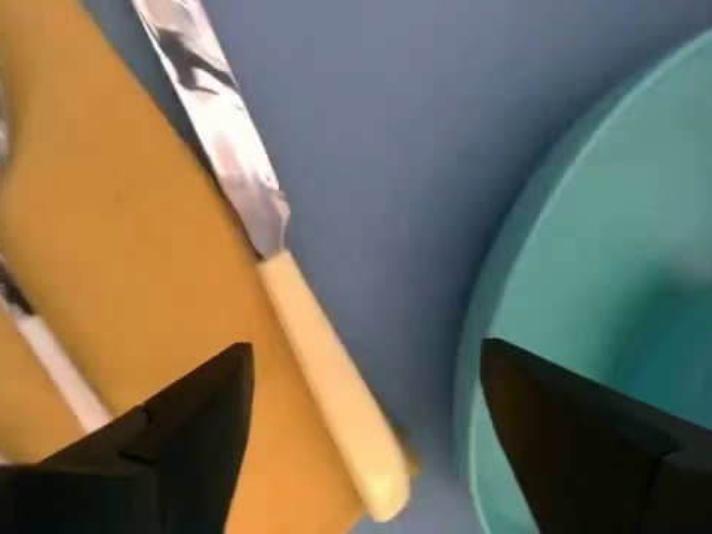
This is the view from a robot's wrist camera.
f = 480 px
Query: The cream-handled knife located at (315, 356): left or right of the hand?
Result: left
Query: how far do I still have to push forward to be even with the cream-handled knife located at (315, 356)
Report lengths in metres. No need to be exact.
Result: 0.03
